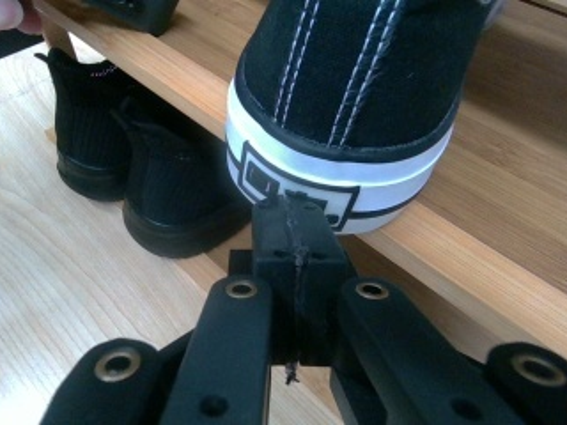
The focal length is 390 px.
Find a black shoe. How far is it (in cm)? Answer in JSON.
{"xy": [344, 92], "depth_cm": 10.9}
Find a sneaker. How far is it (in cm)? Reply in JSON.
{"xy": [93, 84], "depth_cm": 27.7}
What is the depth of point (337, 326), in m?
0.078
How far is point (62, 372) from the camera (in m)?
0.270
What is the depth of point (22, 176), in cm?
37.3
